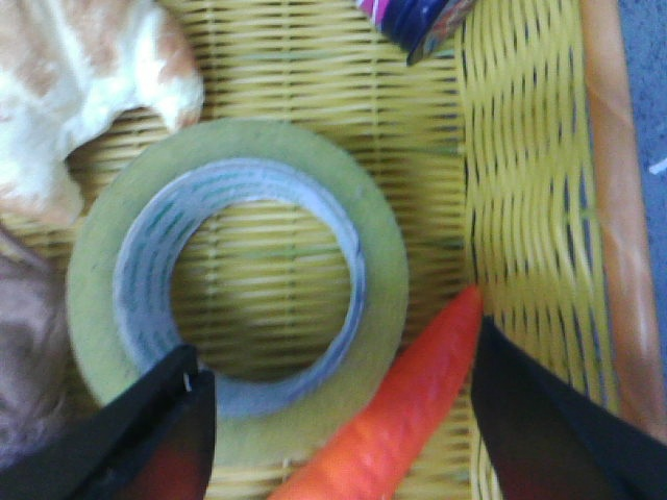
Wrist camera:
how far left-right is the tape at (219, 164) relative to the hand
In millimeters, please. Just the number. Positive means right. -42
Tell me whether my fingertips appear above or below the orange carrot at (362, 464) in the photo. Above
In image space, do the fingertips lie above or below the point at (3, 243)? Below
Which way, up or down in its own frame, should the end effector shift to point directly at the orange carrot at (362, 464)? down
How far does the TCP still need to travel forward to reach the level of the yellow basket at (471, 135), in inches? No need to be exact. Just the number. 5
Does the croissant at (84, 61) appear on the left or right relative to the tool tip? left
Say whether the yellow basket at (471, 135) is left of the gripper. No
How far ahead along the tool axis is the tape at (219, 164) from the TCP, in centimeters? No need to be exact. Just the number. 8
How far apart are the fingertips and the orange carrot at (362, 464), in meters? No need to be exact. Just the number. 0.08
